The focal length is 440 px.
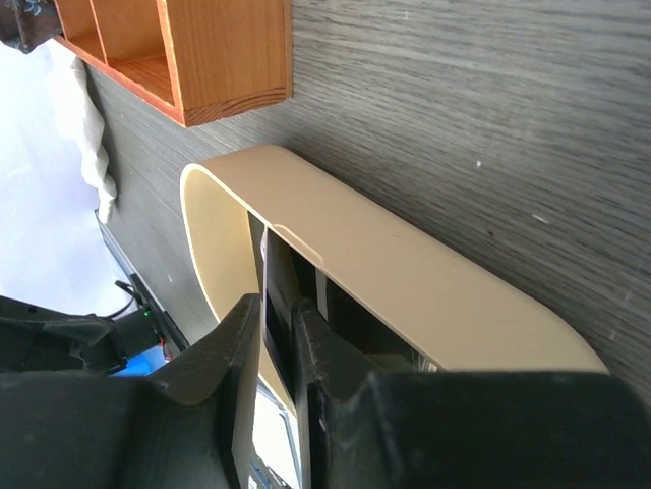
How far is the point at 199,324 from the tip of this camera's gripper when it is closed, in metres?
0.344

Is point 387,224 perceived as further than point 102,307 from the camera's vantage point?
No

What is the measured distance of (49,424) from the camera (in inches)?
1.17

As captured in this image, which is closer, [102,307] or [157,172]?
[157,172]

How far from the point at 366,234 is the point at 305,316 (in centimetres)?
3.2

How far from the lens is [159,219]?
43.6 cm

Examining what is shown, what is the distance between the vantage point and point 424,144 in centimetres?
13.8

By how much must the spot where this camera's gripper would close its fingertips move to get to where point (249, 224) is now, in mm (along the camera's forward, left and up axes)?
(74, 21, 30)

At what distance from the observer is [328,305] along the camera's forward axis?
163mm

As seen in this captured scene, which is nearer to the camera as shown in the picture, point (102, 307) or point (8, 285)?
point (8, 285)

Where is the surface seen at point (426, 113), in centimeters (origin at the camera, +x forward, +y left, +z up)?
(13.3, -2.9, 3.8)

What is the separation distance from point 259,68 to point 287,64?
0.013 metres

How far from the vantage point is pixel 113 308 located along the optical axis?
0.942 metres

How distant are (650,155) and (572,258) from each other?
0.098 ft

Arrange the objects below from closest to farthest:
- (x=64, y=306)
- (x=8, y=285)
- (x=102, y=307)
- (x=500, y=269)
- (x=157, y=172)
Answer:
1. (x=500, y=269)
2. (x=157, y=172)
3. (x=8, y=285)
4. (x=64, y=306)
5. (x=102, y=307)

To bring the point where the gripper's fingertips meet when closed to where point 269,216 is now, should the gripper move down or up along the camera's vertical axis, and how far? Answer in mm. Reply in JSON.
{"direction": "up", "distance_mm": 29}

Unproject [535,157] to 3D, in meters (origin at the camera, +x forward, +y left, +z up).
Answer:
(0.112, -0.051, 0.021)

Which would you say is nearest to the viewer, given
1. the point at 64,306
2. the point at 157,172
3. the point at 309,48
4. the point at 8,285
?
the point at 309,48

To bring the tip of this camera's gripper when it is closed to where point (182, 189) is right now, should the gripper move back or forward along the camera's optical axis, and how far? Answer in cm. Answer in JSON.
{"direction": "forward", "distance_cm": 4.5}

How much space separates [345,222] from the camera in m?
0.139

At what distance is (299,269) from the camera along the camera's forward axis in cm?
16.5

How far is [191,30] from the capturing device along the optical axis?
0.142 m

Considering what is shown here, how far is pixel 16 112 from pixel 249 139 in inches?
25.07

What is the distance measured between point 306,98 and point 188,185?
6.4cm

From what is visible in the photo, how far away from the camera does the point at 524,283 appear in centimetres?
12.9

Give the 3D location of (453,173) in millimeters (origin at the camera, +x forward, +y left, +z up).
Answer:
(134, -37, 21)

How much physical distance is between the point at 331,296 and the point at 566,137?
0.287 feet
